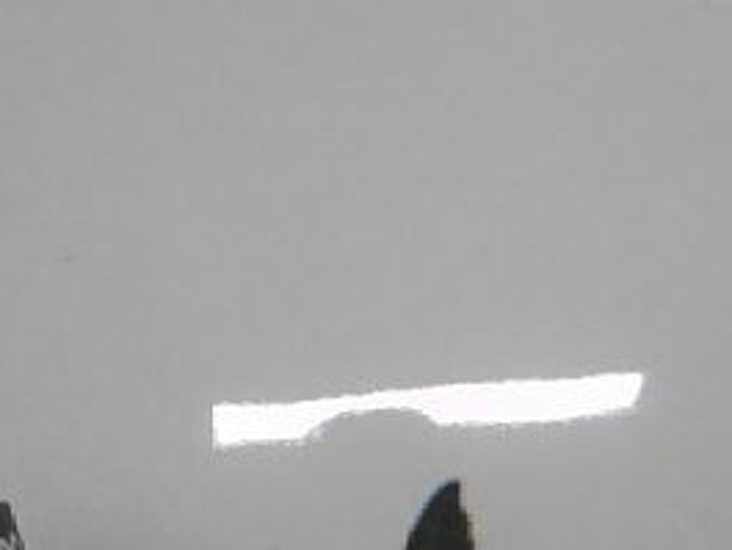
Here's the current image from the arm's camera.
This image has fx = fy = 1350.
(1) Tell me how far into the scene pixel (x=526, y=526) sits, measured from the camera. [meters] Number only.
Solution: 0.355
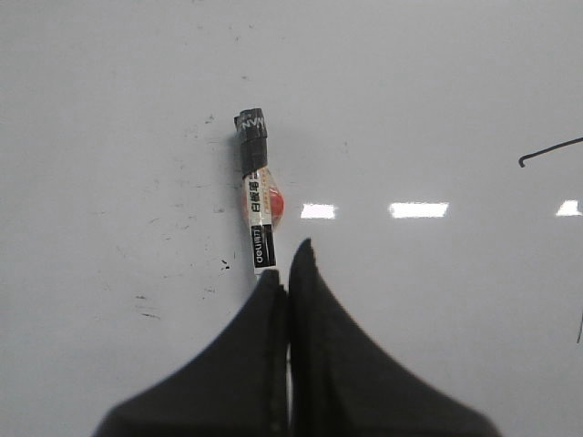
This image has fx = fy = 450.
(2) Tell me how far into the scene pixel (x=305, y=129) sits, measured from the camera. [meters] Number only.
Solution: 0.329
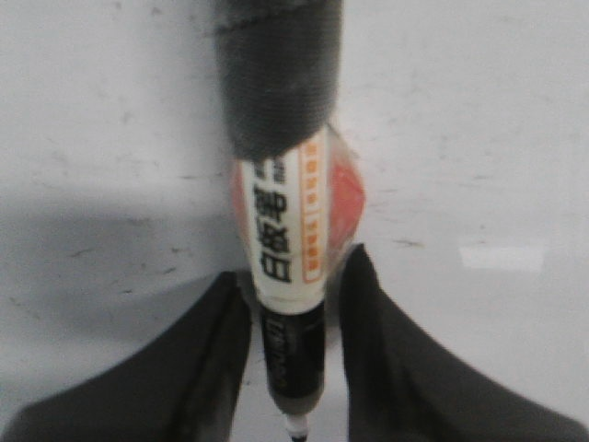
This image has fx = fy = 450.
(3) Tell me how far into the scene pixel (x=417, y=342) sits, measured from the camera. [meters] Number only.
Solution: 0.087
